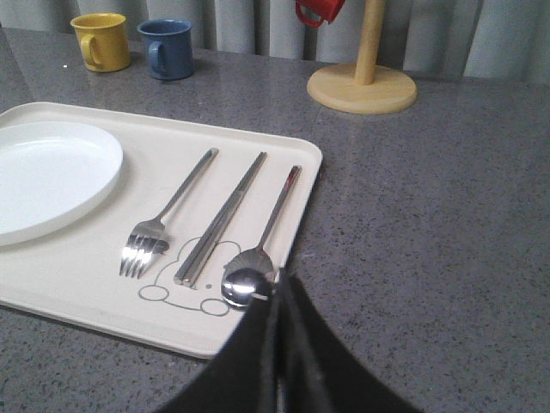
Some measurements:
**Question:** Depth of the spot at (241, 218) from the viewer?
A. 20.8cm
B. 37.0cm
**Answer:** B

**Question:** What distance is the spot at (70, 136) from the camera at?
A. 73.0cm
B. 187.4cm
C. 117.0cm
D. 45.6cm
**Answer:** D

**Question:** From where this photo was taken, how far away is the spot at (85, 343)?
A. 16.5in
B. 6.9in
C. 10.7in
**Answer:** C

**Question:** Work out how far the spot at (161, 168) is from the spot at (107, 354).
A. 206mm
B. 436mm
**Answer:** A

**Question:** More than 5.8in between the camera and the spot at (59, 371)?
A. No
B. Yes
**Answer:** B

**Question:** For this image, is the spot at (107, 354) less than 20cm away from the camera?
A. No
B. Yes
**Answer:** A

